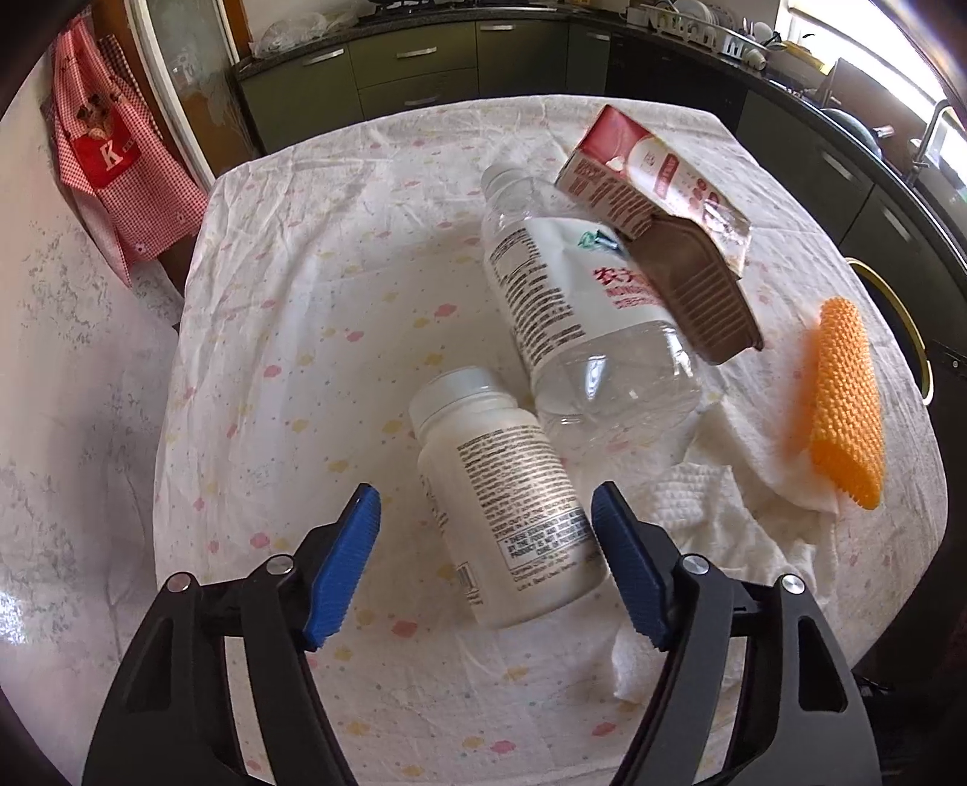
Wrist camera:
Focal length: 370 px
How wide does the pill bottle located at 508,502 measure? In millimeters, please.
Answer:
Around 43 millimeters
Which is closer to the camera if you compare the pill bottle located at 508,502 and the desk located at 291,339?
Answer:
The pill bottle
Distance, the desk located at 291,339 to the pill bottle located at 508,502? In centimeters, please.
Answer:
Around 15.4 centimeters
